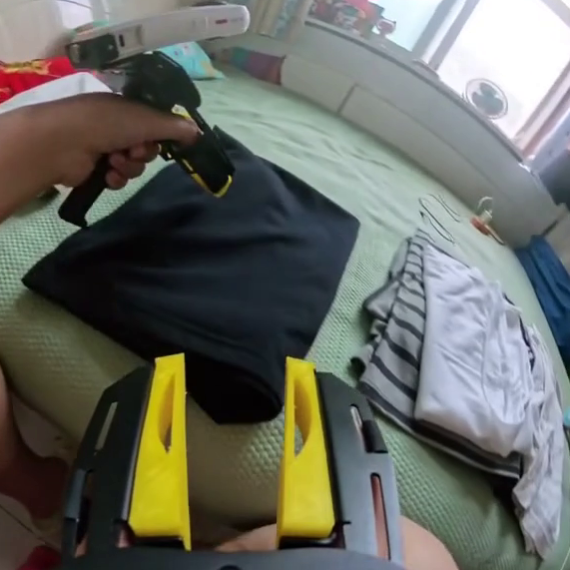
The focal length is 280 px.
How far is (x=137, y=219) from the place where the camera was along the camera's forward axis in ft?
0.94

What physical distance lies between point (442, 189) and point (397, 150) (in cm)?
29.2

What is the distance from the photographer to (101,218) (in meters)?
0.27

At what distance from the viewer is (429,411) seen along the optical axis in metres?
0.25

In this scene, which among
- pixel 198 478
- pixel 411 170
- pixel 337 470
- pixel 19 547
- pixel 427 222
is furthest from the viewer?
pixel 411 170

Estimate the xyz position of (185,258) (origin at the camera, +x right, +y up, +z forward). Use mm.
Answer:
(-101, 31, 281)

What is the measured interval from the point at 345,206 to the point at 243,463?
0.46m

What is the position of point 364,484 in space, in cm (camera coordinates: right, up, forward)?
(2.3, -5.0, 6.0)

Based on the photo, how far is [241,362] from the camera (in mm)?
221

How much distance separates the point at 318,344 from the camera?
0.933ft

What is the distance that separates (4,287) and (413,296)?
473mm

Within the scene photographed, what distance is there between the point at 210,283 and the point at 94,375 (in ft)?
0.46

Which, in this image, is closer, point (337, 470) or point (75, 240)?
point (337, 470)

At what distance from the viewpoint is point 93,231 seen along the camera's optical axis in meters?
0.26

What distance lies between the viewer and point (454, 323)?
0.33 metres

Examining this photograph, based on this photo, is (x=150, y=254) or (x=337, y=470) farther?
(x=150, y=254)

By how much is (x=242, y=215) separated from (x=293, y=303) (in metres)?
0.14

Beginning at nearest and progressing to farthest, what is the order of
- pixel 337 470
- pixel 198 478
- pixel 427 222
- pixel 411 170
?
pixel 337 470
pixel 198 478
pixel 427 222
pixel 411 170

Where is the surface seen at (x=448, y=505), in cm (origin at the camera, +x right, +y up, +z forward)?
(18.9, -21.1, 20.7)

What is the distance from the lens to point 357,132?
3.945ft

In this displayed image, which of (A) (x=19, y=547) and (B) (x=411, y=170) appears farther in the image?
(B) (x=411, y=170)

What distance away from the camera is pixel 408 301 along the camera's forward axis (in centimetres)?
34.3

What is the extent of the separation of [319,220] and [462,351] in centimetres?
26.7
